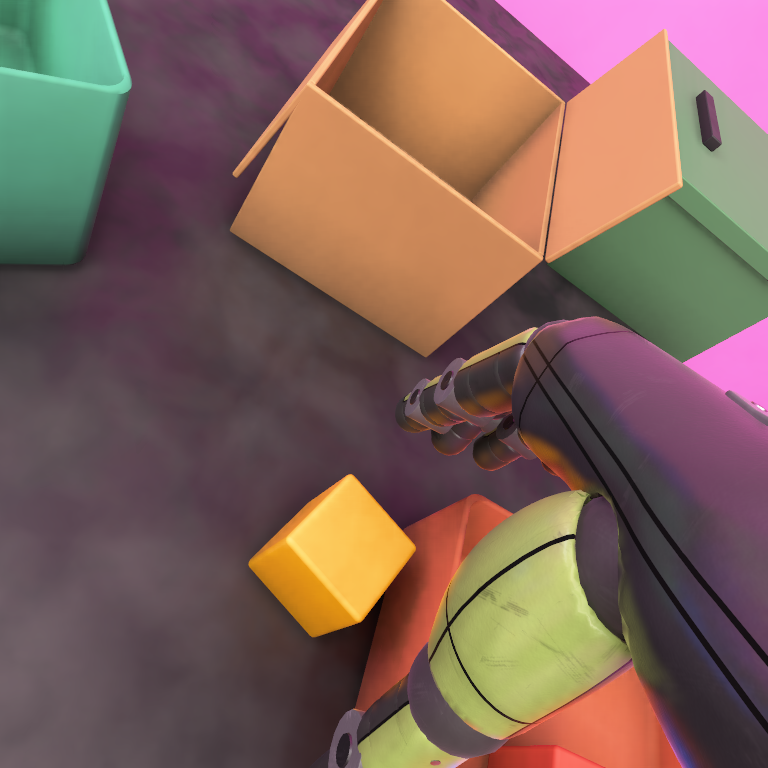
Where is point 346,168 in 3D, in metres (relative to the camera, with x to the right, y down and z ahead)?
(-0.016, -0.090, 0.256)

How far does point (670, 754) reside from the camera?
28.1cm

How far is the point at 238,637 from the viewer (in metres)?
0.22

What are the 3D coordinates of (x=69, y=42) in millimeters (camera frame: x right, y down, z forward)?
(-116, -126, 227)

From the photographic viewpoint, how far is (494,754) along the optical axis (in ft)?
0.78

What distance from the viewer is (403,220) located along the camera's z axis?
0.27 m

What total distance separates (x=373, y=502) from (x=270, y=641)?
0.203ft

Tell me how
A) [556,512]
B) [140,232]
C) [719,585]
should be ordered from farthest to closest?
[140,232]
[556,512]
[719,585]

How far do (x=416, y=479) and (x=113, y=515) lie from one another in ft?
0.44

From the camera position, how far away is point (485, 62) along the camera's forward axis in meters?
0.35

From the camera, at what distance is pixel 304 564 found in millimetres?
204

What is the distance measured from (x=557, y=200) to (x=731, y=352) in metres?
1.09

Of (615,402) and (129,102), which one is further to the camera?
(129,102)

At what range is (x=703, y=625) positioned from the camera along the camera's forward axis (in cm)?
7.1

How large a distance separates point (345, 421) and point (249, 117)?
186mm

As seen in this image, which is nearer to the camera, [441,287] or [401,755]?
[401,755]

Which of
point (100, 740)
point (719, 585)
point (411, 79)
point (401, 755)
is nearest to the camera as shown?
point (719, 585)

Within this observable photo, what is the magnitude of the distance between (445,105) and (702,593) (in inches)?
14.18

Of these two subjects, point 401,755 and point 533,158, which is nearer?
point 401,755

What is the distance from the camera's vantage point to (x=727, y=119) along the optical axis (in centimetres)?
48.0

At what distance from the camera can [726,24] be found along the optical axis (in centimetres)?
80.9

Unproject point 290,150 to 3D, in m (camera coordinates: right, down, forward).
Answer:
(-0.039, -0.098, 0.257)

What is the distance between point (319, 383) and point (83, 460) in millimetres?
107
